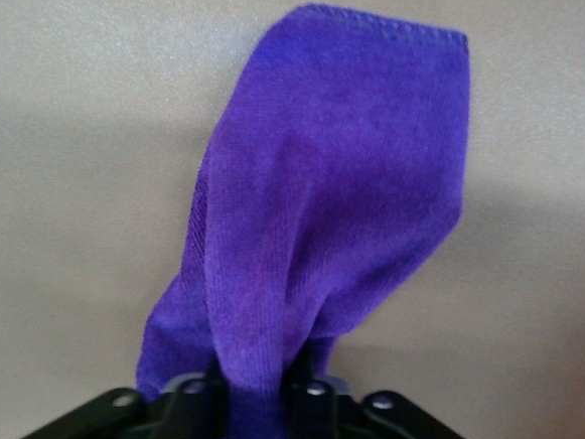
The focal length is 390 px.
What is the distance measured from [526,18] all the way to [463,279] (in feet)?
0.31

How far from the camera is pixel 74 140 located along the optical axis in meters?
0.14

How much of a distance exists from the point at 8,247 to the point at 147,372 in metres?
0.07

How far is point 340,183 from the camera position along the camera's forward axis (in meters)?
0.13

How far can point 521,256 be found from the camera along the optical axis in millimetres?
147

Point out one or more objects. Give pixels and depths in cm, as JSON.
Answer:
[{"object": "cloth", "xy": [341, 196], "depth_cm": 12.9}]

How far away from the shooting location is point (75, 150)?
144mm

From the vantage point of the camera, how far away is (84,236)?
0.15m

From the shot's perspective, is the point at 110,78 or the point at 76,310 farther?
the point at 76,310

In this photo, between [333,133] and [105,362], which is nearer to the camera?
[333,133]

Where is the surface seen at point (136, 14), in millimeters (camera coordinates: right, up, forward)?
(-53, 70, 132)

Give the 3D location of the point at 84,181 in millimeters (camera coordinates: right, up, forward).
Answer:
(-79, 14, 146)

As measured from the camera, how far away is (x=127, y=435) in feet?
0.34

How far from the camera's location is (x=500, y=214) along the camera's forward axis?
143 millimetres

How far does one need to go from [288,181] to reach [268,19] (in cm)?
5.7

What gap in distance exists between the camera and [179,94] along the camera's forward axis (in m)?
0.14

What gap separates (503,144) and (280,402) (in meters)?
0.12
